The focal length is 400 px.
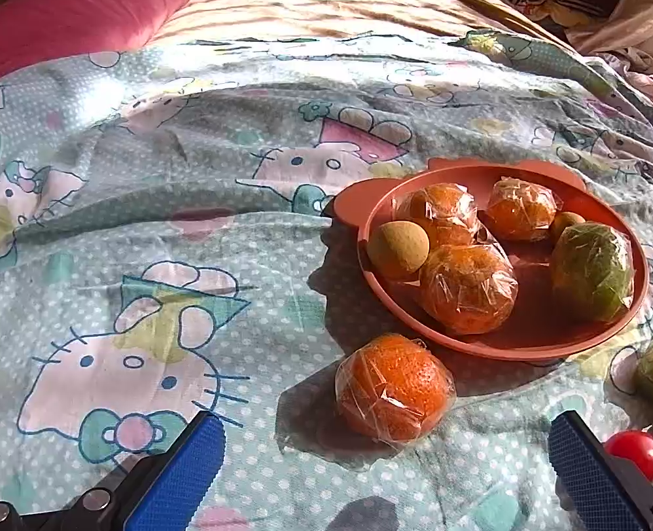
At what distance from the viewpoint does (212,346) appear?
16.4 centimetres

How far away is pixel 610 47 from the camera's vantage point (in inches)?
41.75

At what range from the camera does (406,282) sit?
0.174 meters

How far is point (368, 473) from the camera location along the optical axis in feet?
0.426

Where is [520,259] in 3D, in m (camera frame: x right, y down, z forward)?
(0.104, -0.005, 0.201)

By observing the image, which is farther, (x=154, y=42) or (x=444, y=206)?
(x=154, y=42)

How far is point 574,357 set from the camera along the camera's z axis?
6.14 inches

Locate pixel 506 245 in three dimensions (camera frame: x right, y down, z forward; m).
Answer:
(0.098, -0.012, 0.207)

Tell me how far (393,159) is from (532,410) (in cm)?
17.3

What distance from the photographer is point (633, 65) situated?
1.075 m

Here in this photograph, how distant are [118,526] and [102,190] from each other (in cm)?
20.6

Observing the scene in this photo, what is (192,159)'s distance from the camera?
0.793 ft

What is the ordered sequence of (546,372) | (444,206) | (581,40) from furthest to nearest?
(581,40) > (444,206) > (546,372)

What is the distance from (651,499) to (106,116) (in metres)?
0.420

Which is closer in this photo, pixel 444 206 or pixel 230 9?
pixel 444 206

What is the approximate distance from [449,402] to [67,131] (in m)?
0.354

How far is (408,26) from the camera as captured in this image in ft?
1.715
